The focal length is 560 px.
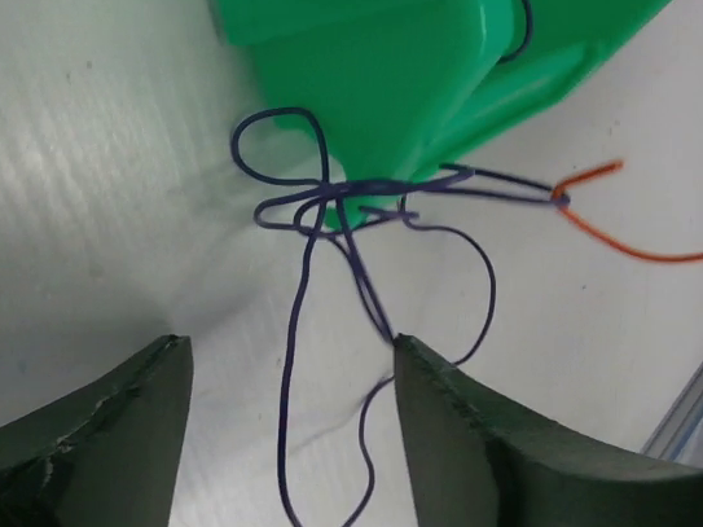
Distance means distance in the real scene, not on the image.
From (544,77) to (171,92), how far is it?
0.11 meters

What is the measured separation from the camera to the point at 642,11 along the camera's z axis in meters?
0.18

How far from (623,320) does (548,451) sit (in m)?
0.32

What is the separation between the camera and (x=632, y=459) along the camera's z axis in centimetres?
7.3

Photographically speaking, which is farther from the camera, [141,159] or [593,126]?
[593,126]

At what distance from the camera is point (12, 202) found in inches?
4.43

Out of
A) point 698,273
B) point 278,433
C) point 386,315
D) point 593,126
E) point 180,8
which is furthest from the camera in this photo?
point 698,273

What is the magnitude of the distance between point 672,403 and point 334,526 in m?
0.37

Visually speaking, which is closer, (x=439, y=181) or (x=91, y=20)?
(x=91, y=20)

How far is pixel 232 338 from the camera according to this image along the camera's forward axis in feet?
0.52

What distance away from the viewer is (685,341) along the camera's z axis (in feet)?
1.53

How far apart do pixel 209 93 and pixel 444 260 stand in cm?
11.7

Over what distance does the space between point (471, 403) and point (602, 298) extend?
0.27m

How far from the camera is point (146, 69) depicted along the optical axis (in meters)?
0.13

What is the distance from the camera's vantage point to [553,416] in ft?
1.05

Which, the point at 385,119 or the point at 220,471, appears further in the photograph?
the point at 220,471

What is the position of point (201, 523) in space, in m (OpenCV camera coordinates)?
(-0.045, 0.077, 0.161)

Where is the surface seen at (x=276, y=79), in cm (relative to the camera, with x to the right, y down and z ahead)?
(-1.9, -4.7, 14.3)

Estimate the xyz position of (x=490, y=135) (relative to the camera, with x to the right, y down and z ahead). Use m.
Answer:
(0.039, -0.036, 0.166)

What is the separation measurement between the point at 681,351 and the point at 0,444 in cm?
49.8

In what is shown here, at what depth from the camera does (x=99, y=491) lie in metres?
0.08

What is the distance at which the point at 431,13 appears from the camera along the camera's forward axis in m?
0.10

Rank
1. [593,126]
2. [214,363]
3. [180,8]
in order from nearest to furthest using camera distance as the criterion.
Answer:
[180,8] < [214,363] < [593,126]
